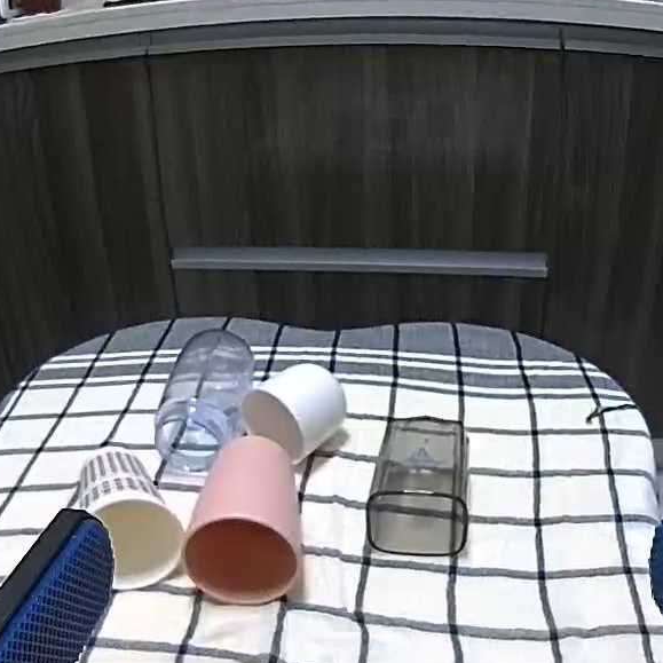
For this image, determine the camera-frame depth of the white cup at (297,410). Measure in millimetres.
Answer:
It's roughly 526 millimetres from the lens.
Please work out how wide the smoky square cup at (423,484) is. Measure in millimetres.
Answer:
It's about 73 millimetres across.
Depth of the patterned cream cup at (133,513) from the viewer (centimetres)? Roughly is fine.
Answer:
Close to 42 centimetres.
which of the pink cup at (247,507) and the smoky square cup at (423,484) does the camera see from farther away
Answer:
Farther: the smoky square cup
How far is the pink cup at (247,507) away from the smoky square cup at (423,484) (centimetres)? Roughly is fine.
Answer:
They're about 16 centimetres apart.
